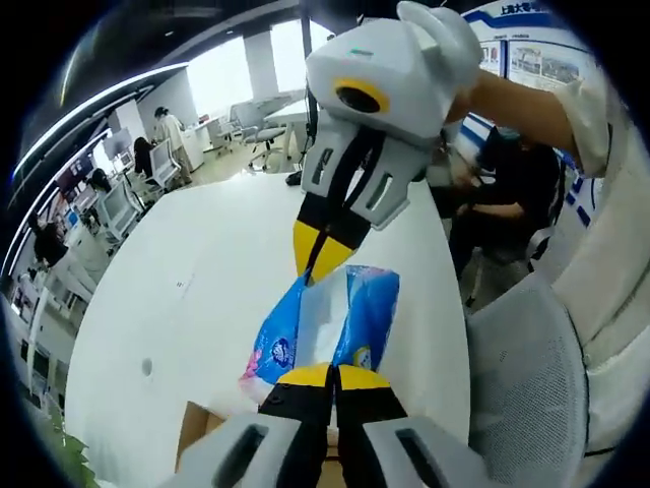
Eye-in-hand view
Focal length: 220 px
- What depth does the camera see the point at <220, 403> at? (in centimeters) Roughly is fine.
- 25 cm
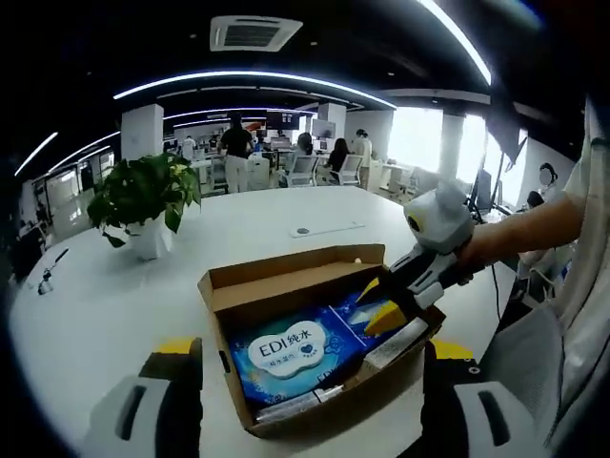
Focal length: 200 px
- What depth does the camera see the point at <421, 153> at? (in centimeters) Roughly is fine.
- 395 cm
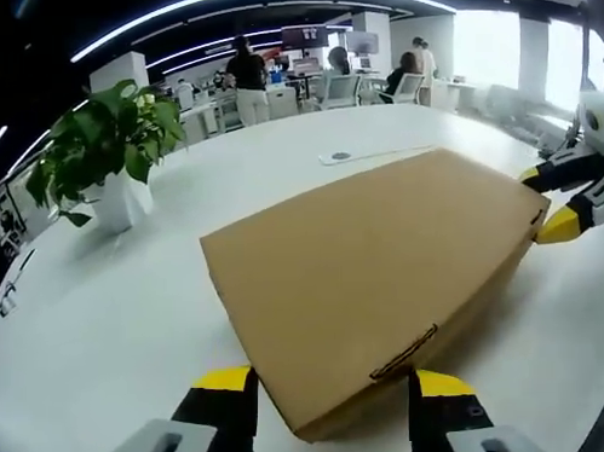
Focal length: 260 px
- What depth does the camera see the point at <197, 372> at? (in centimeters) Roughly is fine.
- 19 cm
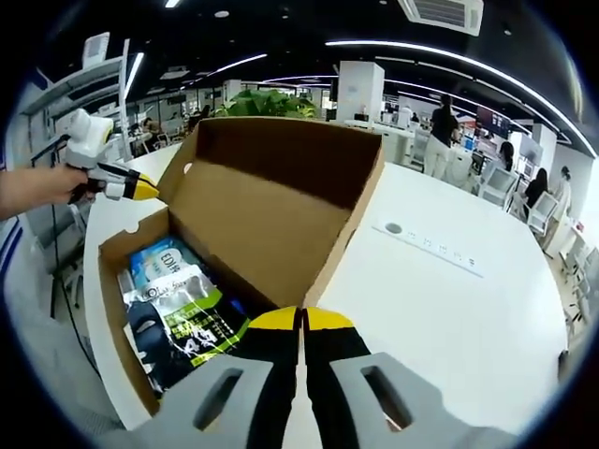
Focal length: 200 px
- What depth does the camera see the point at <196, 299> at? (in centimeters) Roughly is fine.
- 18 cm
